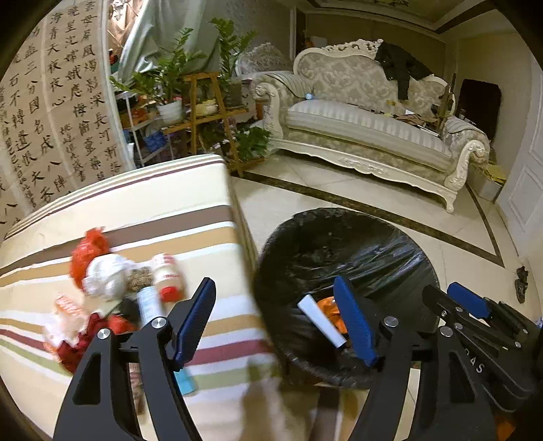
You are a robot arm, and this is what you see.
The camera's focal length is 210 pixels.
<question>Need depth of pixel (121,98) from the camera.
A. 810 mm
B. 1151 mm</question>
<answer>A</answer>
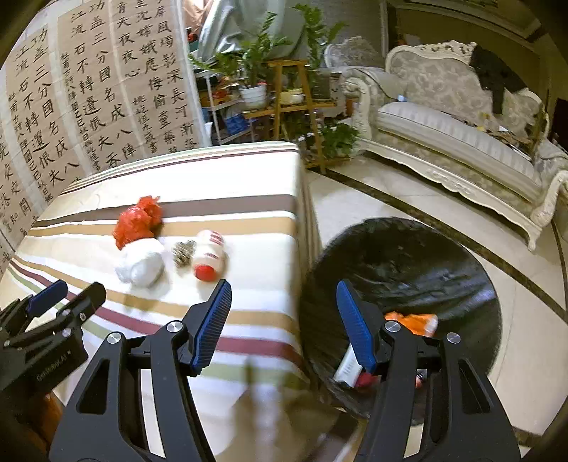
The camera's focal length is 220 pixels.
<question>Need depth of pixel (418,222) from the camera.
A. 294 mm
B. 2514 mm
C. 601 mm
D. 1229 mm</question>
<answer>A</answer>
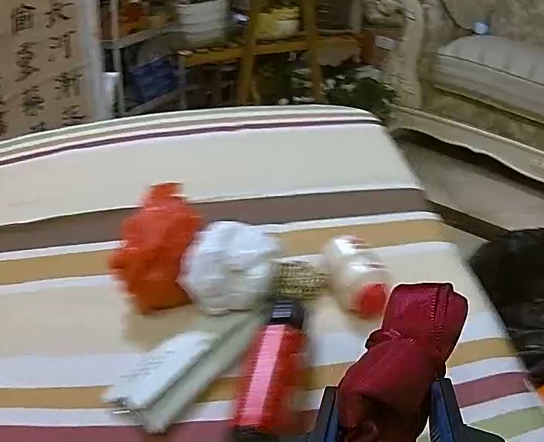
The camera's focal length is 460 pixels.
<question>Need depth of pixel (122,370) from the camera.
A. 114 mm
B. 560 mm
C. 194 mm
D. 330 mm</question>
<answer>C</answer>
